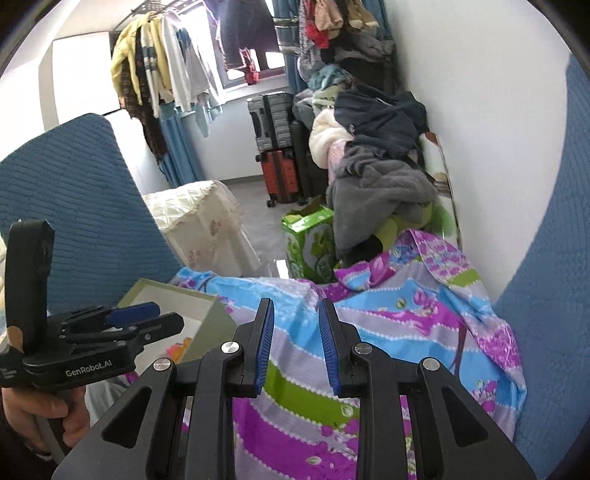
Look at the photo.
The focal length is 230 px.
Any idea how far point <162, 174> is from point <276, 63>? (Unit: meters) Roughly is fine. 1.69
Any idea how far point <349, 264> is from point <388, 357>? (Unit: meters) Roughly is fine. 0.71
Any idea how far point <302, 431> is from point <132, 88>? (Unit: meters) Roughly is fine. 1.76
